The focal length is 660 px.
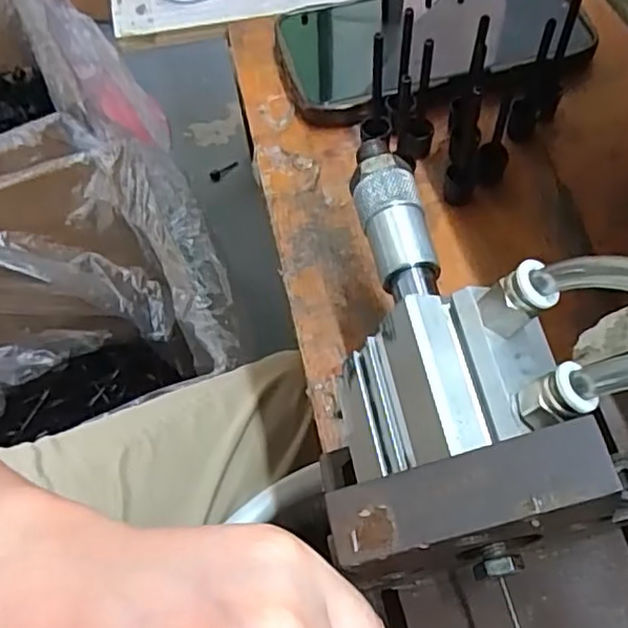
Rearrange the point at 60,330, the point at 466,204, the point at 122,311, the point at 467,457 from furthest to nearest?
the point at 60,330 > the point at 122,311 > the point at 466,204 > the point at 467,457

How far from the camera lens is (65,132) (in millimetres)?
760

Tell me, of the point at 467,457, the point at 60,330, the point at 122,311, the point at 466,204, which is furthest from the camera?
the point at 60,330

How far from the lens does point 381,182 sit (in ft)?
0.795

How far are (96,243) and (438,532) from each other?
0.691m

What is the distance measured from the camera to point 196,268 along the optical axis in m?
0.634

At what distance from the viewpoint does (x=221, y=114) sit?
4.446 feet

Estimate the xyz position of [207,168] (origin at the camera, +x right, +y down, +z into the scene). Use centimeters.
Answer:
(-20.2, -27.2, 130.9)

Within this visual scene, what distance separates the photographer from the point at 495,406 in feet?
0.583

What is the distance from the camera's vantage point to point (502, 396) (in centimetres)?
17.8

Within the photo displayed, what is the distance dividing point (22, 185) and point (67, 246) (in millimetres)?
86

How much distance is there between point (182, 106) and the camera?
1.336 meters

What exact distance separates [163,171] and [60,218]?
0.468 feet

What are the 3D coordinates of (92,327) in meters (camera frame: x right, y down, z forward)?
(-0.294, 0.023, 0.898)

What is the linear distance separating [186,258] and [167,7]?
0.862 feet

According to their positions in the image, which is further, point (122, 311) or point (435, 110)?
point (122, 311)

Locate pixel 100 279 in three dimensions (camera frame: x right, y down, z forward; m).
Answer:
(-0.246, -0.035, 0.782)

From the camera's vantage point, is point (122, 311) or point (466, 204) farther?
point (122, 311)

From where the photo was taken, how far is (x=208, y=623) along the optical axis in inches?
5.10

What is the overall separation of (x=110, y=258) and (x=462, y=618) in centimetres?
66.4

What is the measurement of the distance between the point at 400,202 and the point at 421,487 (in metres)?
0.114

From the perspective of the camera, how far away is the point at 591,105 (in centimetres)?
36.0
